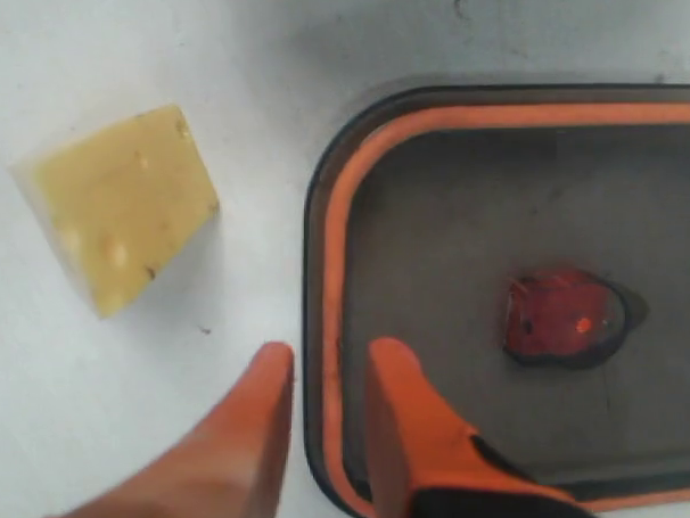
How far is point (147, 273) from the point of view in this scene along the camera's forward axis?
0.430 ft

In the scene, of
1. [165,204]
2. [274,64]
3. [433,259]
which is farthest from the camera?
[433,259]

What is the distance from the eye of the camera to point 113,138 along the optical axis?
0.13 metres

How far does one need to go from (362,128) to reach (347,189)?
2.0cm

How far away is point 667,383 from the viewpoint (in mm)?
219

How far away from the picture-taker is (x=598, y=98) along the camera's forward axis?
176 mm

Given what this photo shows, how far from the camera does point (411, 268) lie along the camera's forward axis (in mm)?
188

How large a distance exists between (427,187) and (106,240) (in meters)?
0.10

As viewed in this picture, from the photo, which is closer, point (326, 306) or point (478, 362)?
point (326, 306)

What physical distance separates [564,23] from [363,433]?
151 mm

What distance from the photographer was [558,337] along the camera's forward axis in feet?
0.64

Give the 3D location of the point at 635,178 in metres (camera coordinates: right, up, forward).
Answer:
(0.100, 0.028, 0.195)

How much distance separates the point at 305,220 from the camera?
0.17 metres

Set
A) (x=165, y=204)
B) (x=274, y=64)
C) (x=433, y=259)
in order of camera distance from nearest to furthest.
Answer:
(x=165, y=204), (x=274, y=64), (x=433, y=259)

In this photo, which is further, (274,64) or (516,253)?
(516,253)

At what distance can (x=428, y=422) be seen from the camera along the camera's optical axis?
86 mm

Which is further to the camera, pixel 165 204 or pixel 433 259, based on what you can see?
pixel 433 259

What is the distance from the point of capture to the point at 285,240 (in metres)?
0.18

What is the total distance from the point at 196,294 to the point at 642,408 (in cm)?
17.2

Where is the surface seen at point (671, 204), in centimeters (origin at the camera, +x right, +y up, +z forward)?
(11.4, 1.9, 20.0)

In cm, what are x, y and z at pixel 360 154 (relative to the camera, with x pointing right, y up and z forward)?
(0.4, 3.0, 16.0)

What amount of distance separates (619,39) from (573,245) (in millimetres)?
69

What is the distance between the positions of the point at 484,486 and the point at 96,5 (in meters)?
0.15
